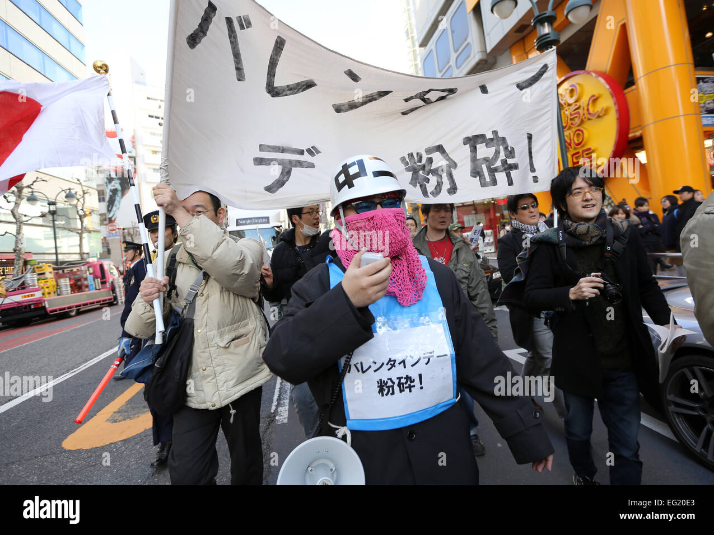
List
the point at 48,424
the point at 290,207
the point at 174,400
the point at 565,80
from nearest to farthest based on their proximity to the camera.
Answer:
the point at 174,400
the point at 290,207
the point at 48,424
the point at 565,80

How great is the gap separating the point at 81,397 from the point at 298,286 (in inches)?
214

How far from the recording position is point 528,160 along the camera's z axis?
301cm

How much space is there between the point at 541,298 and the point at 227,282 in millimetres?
1916

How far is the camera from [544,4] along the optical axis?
13.2 meters

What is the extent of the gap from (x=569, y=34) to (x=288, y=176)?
1497 cm

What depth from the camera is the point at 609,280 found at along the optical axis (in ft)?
7.12

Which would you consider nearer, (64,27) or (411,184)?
(411,184)

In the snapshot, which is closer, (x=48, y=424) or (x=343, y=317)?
(x=343, y=317)

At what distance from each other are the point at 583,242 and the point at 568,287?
0.96 ft

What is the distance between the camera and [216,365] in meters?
2.08

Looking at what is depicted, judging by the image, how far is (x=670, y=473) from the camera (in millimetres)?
2502

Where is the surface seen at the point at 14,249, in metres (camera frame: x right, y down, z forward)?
(-19.70, -1.04, 21.12)

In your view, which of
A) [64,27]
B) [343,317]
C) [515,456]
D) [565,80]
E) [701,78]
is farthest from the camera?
[64,27]

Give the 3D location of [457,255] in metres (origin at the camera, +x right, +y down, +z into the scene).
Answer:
(0.96, -0.11, 3.49)

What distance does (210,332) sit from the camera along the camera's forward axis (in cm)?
210

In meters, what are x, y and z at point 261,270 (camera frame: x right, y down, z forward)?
(-0.65, 0.02, 2.51)

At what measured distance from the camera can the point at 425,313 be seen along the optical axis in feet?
4.73

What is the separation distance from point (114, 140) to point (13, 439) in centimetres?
386

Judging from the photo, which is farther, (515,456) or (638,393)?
(638,393)

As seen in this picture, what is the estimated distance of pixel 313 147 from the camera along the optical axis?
8.80 ft

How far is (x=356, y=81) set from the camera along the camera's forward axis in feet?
9.06

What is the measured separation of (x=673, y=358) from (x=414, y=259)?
256cm
